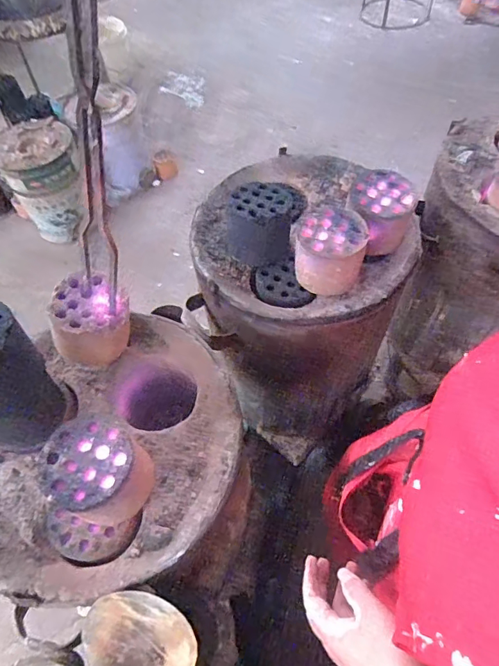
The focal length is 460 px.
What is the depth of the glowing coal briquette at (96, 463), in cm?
51.7
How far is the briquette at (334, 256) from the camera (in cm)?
67.8
